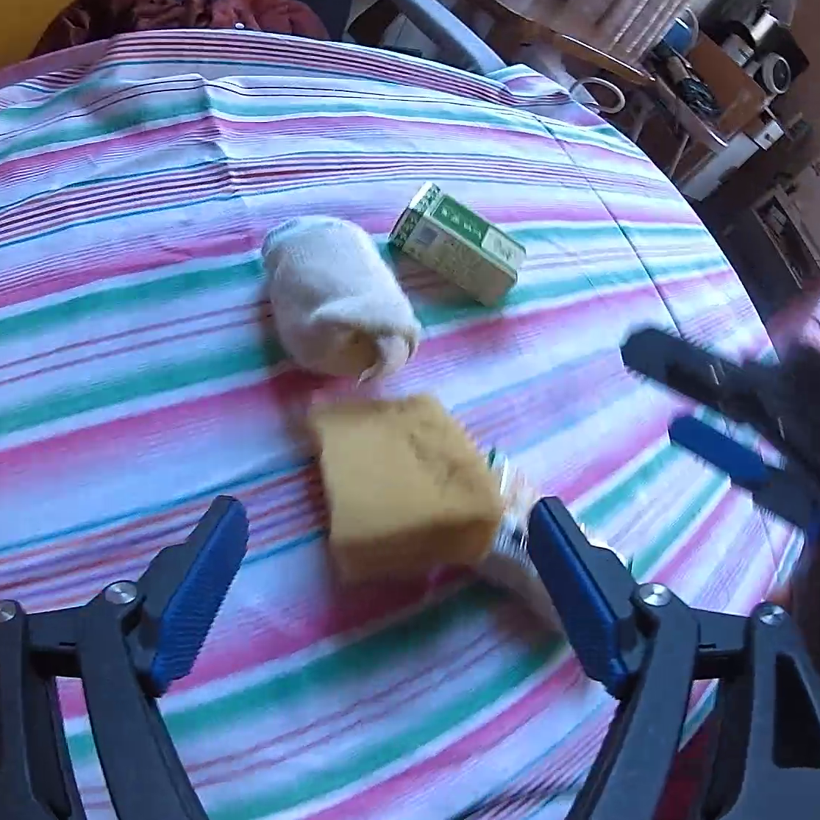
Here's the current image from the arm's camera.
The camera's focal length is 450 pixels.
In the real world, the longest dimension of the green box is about 7 cm.
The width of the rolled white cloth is 6 cm.
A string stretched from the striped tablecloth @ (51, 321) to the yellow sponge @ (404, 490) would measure 17 cm.
